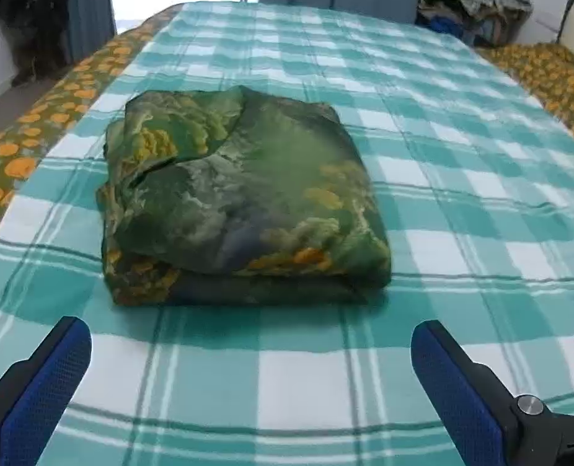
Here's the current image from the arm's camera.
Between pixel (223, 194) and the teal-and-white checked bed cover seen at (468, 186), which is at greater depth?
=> The teal-and-white checked bed cover seen at (468, 186).
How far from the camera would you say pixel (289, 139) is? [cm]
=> Around 32.0cm.
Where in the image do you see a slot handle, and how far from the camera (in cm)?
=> There isn't a slot handle in this view.
